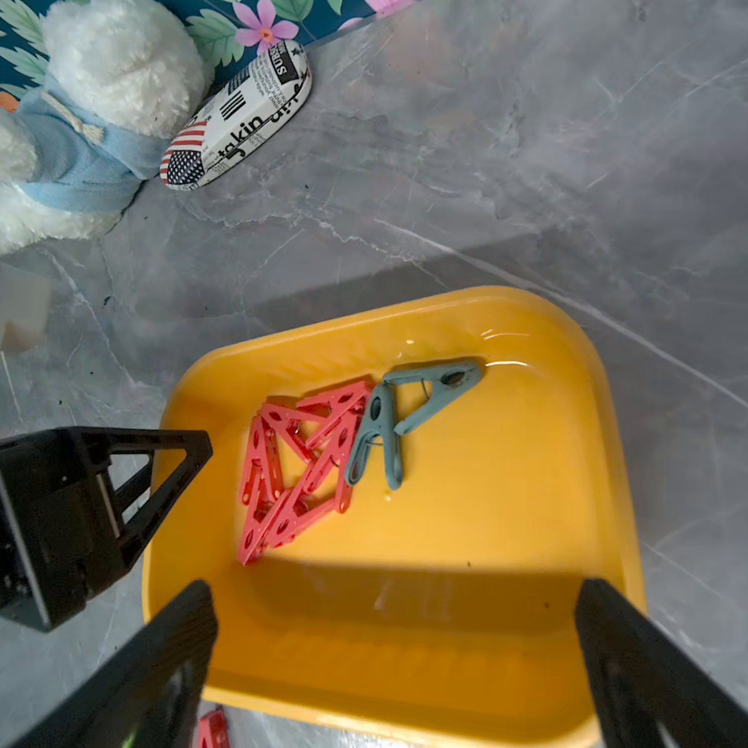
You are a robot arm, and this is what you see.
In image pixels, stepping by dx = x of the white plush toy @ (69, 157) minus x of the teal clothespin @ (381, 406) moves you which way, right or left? Left
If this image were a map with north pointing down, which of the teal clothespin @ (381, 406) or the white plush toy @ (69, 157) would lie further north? The teal clothespin
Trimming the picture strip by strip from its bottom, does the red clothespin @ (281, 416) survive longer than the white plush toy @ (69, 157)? No
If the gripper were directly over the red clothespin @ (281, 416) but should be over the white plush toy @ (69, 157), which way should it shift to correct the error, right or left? Left
